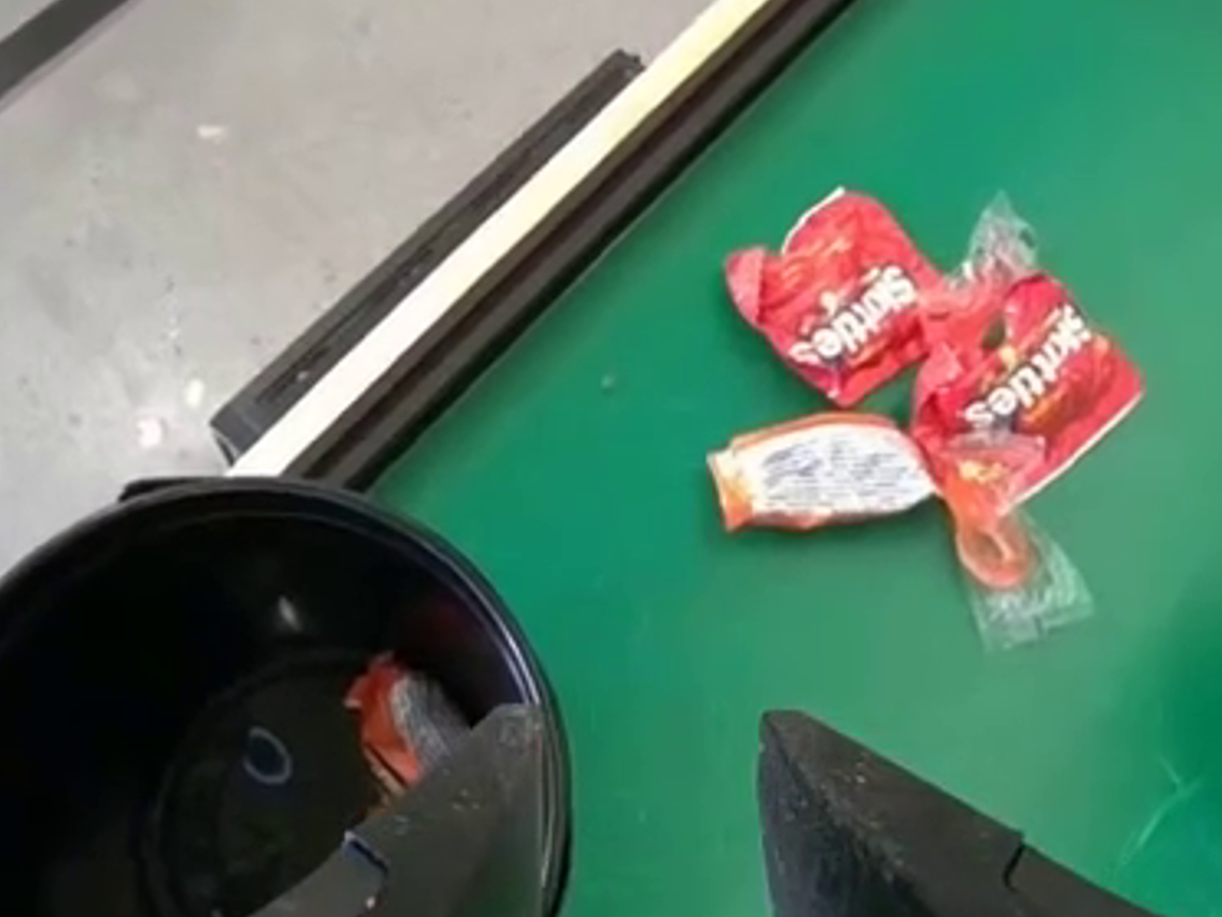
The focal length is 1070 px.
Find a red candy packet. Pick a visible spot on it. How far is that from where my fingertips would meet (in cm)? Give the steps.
Where the fingertips would meet: at (656, 755), depth: about 11.0 cm
Red candy packet: at (829, 294), depth: about 38.5 cm
Forward = object depth - fingertip depth = 38.5 - 11.0 = 27.5 cm
Right of the fingertips: about 8.8 cm
Down from the fingertips: about -11.9 cm
Total distance = sqrt(forward^2 + right^2 + down^2) = sqrt(27.5^2 + 8.8^2 + (-11.9)^2) = 31.2 cm
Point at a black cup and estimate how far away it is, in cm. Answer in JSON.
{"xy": [136, 783], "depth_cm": 33.0}
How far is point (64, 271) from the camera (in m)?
1.331
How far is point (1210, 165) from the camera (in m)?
0.417
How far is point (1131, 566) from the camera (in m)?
0.370
